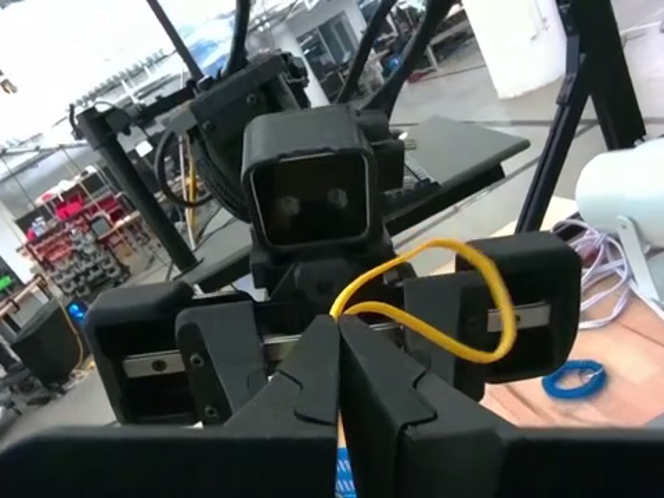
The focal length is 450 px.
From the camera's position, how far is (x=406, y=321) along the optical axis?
145 mm

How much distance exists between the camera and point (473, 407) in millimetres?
65

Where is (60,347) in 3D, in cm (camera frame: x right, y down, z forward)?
(-241.3, 87.9, 376.5)

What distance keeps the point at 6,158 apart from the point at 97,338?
219.32 inches

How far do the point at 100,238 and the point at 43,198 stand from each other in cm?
73.5

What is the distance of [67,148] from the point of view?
471.5 cm

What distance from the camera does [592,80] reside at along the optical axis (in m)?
0.539

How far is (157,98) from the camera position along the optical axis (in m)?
1.013

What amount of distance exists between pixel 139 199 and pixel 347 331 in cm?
91.5

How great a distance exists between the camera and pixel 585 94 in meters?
0.540

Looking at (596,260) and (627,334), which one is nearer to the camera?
(627,334)

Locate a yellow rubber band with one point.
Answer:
(439,296)

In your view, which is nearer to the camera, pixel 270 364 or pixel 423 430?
pixel 423 430

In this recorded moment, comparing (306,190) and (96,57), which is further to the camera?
(96,57)

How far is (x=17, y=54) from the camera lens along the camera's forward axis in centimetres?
419.7

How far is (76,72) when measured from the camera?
174.21 inches

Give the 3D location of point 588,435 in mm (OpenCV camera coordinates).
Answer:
(20, 15, 37)

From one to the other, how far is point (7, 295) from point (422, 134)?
15.031 feet
